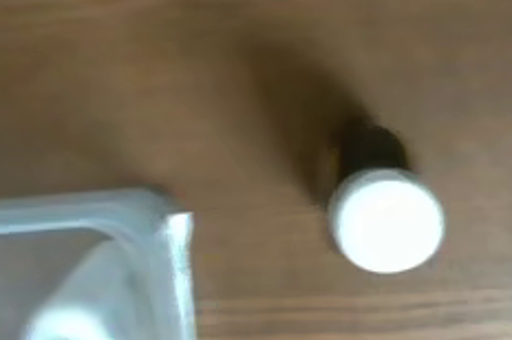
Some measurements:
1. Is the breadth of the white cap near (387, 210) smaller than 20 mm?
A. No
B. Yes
A. No
